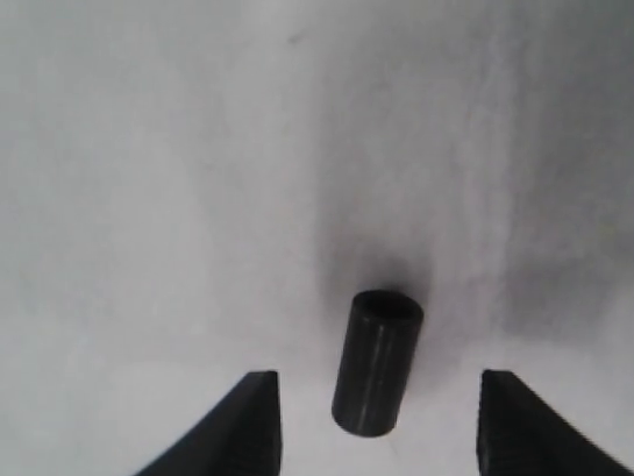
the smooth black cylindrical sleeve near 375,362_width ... 0.7 inches
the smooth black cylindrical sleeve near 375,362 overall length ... 1.5 inches
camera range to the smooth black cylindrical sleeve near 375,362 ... 5.4 inches
